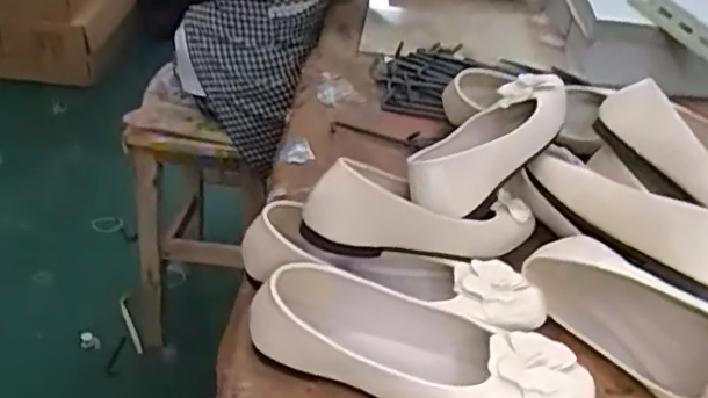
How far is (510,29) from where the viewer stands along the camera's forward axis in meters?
1.090

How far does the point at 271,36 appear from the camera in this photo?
112.8 cm

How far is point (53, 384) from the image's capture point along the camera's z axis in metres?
1.472

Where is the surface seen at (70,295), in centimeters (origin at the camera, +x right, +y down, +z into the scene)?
(-61.6, 21.0, 157.8)

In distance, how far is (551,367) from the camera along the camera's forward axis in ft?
1.730

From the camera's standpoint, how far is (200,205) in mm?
1565

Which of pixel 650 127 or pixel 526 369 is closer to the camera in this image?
pixel 526 369

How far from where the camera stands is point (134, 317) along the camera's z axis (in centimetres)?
151.7

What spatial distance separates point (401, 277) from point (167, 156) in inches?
27.48

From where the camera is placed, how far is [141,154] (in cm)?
122.4

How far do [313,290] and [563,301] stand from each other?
21.0 centimetres

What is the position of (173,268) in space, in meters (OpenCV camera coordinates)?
(-0.408, 0.158, 1.643)

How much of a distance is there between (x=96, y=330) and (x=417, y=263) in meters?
1.077

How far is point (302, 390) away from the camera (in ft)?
1.799

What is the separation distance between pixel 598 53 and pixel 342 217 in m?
0.517

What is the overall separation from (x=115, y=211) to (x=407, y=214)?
1.289 meters

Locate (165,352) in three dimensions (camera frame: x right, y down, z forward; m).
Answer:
(-0.375, 0.306, 1.440)

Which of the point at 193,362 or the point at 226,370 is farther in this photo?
the point at 193,362

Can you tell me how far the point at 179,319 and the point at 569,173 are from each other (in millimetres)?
990

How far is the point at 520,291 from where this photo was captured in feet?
1.955

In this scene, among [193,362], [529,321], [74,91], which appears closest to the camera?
[529,321]

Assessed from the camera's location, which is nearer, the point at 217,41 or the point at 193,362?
the point at 217,41

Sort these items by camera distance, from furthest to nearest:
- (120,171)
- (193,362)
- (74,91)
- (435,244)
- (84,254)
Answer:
(74,91), (120,171), (84,254), (193,362), (435,244)
